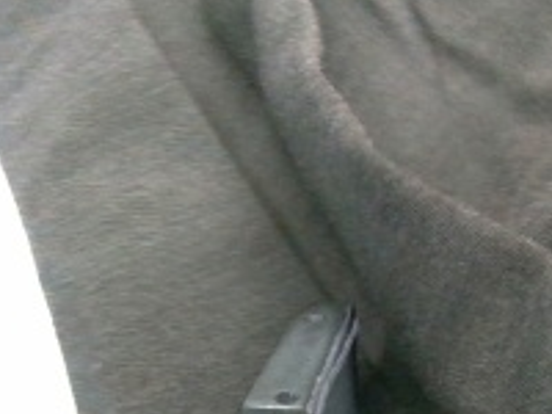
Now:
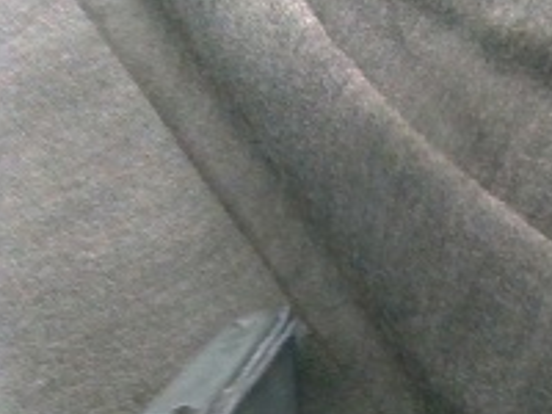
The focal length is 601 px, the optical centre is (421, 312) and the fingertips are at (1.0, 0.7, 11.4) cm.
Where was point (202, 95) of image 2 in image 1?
[260, 127]
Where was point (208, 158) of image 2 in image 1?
[262, 181]
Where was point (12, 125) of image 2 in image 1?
[86, 141]
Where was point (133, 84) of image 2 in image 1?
[195, 106]
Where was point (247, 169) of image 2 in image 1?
[296, 193]
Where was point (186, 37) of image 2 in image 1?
[249, 75]
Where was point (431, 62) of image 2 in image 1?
[468, 110]
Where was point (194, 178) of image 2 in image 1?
[247, 192]
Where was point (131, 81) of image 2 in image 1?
[192, 103]
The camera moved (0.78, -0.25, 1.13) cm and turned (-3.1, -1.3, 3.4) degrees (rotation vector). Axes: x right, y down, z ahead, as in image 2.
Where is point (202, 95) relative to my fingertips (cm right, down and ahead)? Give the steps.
In image 1: (260, 127)
Lens distortion: small
Without the rotation = (260, 127) rotated by (3.1, 1.3, -3.4) degrees = (260, 102)
Shift in x = 260 - 202 = 58 px
Pixels from centre = 260 - 421 = -161 px
Depth = (focal length * move right - pixels from centre * move ahead) / shift = (601 * 0.78 - (-161) * 1.13) / 58 = (468.78 - (-181.93)) / 58 = 650.71 / 58 = 11.2 cm
Right of the camera = (x - centre x) * depth / focal length = (202 - 421) * 11.2 / 601 = -4.1 cm
Down from the camera = (y - centre y) * depth / focal length = (95 - 312) * 11.2 / 601 = -4.0 cm
From the fingertips = (right, down, depth) - fingertips = (-4.1, -4.0, 11.2) - (1.0, 0.7, 11.4) = (-5.1, -4.7, -0.2) cm
Between the fingers? no
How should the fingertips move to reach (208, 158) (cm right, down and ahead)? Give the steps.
In image 1: (262, 181)
Lens distortion: small
Without the rotation = (262, 181) rotated by (3.1, 1.3, -3.4) degrees = (266, 157)
Shift in x = 266 - 208 = 58 px
Pixels from centre = 266 - 421 = -155 px
Depth = (focal length * move right - pixels from centre * move ahead) / shift = (601 * 0.78 - (-155) * 1.13) / 58 = (468.78 - (-175.15)) / 58 = 643.93 / 58 = 11.1 cm
Right of the camera = (x - centre x) * depth / focal length = (208 - 421) * 11.1 / 601 = -3.9 cm
Down from the camera = (y - centre y) * depth / focal length = (158 - 312) * 11.1 / 601 = -2.8 cm
From the fingertips = (right, down, depth) - fingertips = (-3.9, -2.8, 11.1) - (1.0, 0.7, 11.4) = (-4.9, -3.5, -0.3) cm
Between the fingers? no
